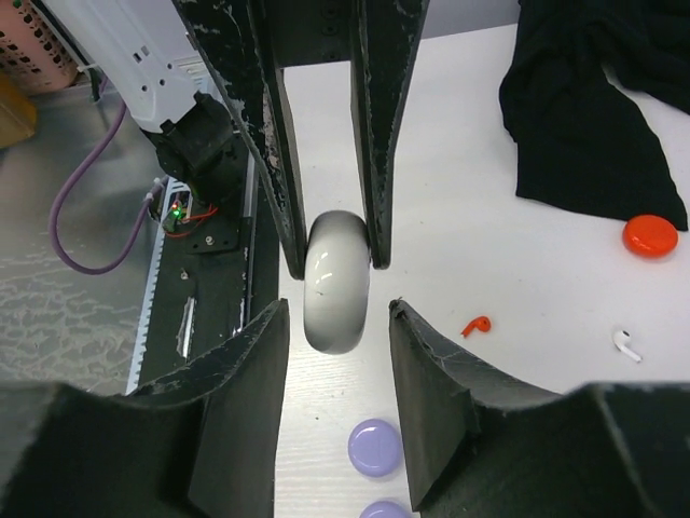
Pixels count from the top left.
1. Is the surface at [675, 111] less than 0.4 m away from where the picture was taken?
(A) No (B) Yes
(A) No
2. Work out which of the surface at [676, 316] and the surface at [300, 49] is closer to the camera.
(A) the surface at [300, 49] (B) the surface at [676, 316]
(A) the surface at [300, 49]
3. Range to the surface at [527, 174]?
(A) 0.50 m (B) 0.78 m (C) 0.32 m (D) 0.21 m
(A) 0.50 m
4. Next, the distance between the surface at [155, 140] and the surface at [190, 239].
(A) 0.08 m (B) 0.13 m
(B) 0.13 m
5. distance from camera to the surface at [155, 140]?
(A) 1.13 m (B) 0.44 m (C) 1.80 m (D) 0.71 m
(B) 0.44 m
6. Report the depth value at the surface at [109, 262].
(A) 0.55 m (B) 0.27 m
(A) 0.55 m
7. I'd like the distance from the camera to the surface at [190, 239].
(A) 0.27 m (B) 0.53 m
(B) 0.53 m
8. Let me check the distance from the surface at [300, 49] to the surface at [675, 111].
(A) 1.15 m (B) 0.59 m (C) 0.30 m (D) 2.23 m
(B) 0.59 m
